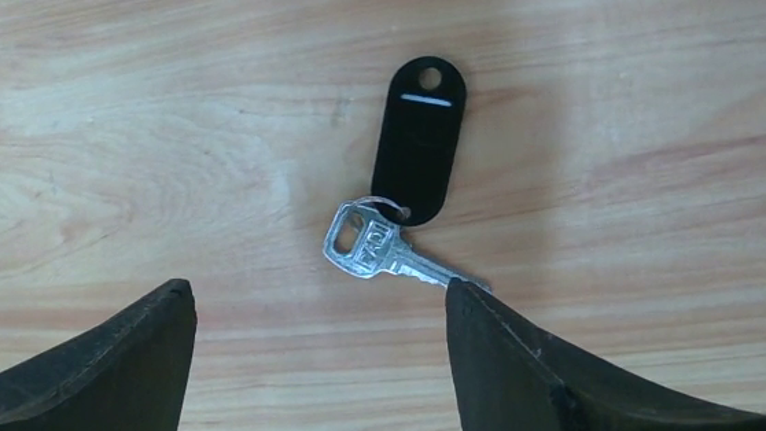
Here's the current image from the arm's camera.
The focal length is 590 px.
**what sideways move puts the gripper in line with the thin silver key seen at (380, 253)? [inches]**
My estimate is 1.0 in to the right.

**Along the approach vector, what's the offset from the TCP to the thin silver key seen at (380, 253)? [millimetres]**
About 29 mm, forward only.

